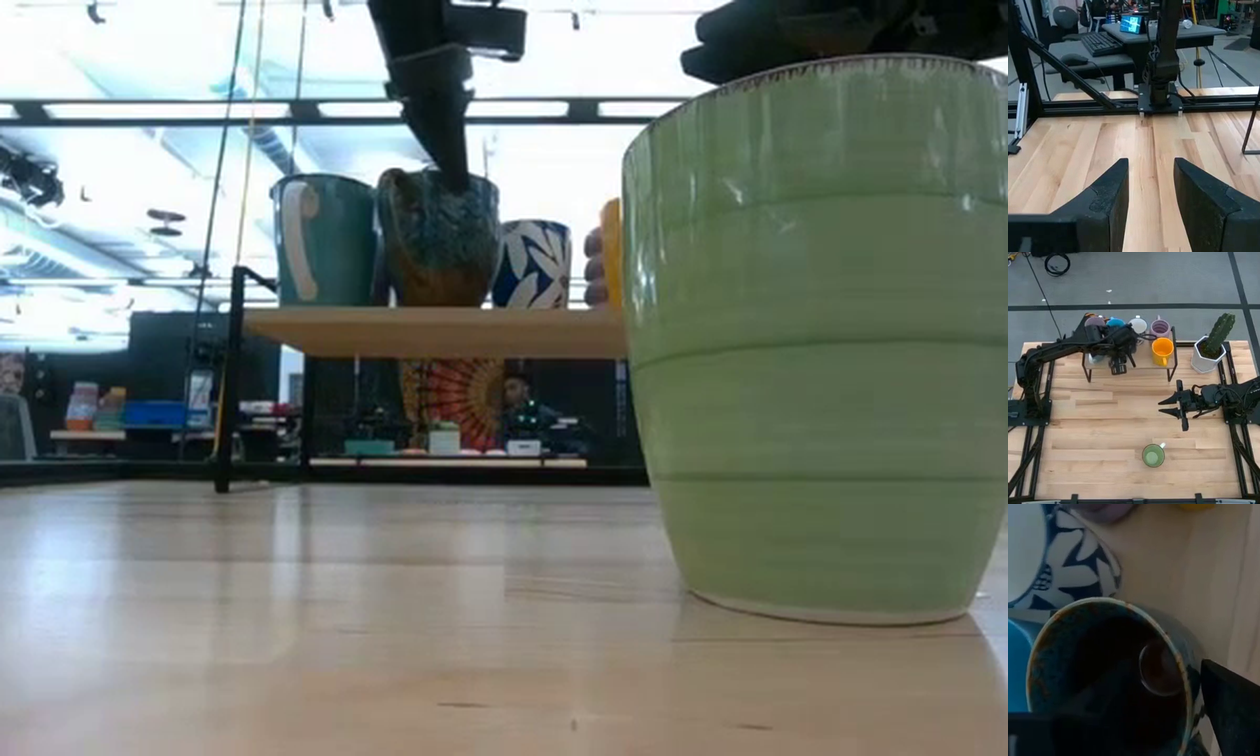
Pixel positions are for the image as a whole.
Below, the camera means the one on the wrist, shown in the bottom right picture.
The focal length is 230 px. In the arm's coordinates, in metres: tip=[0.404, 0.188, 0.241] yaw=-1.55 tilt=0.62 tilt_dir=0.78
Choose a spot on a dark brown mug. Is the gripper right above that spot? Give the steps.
Dark brown mug: at (1113, 678)
Spot straight below the gripper: (1232, 658)
Gap right in the image ≈ -0.009 m
Gap up in the image ≈ 0.000 m
Image right, in the arm's axes = (cos(yaw), sin(yaw)) = (cos(-1.55), sin(-1.55)) = (0.021, -1.000)
Image up, in the arm's axes = (-sin(yaw), cos(yaw)) = (1.000, 0.021)
Move = gap right × image right + gap up × image up = -0.009 × (0.021, -1.000) + 0.000 × (1.000, 0.021) = (0.000, 0.009) m
Goal = tip + move = (0.404, 0.188) + (0.000, 0.009) = (0.404, 0.197) m
Distance to move = √(0.000² + 0.009²) = 0.009 m
Lined up (within 0.02 m)? 0.009 < 0.02, so yes
